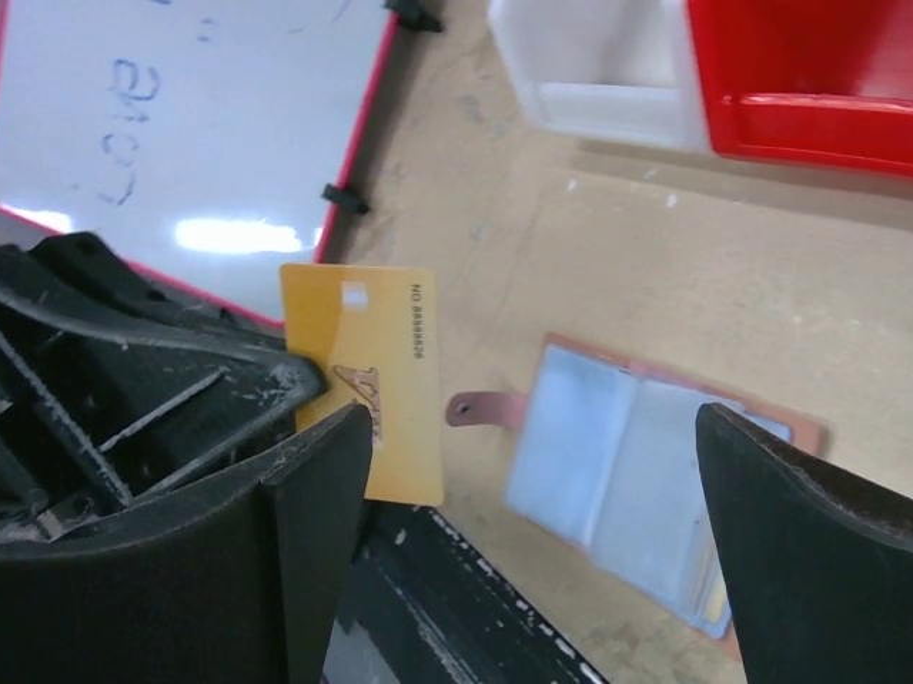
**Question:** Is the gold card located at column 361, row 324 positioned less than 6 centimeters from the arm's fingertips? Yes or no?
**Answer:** no

